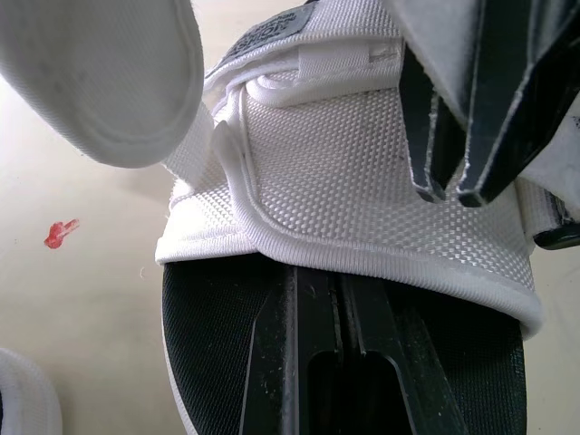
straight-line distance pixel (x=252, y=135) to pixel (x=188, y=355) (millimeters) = 57
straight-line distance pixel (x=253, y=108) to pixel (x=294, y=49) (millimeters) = 19
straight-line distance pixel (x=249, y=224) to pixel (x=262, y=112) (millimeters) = 36
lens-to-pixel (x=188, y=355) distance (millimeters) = 83
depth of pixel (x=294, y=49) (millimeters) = 95
